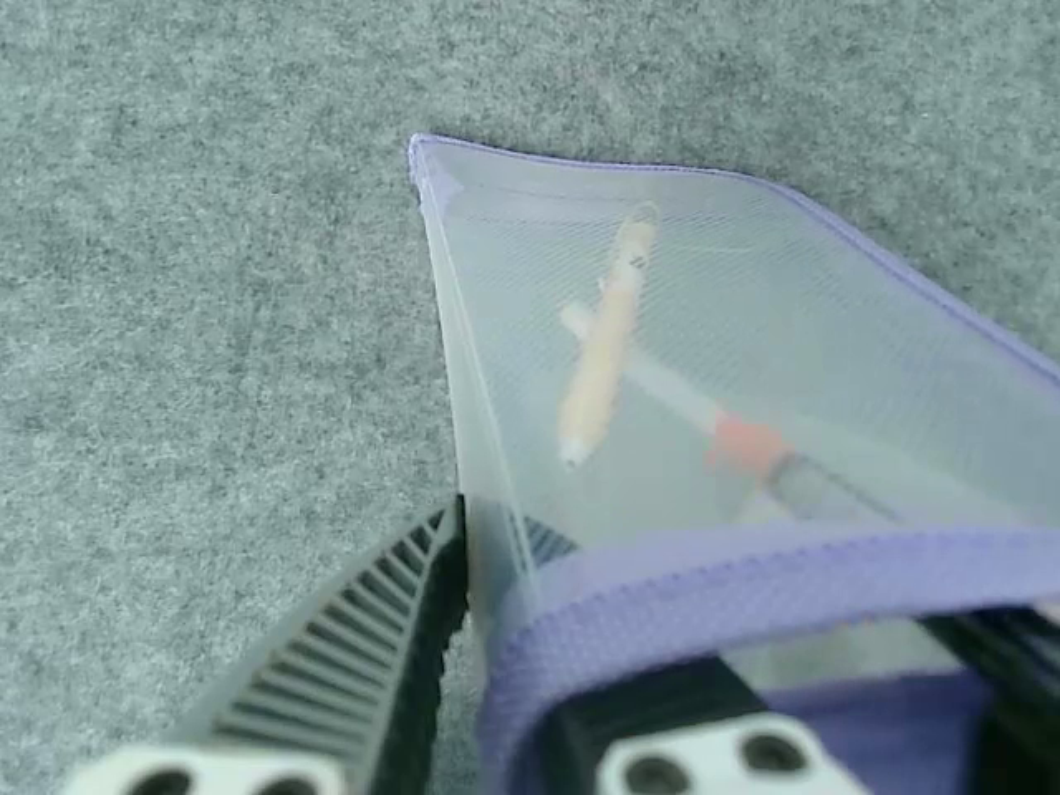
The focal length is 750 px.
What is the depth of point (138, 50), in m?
0.254
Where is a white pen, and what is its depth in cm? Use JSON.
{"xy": [587, 409], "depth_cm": 19.3}
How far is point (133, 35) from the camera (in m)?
0.254
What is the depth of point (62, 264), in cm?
25.3
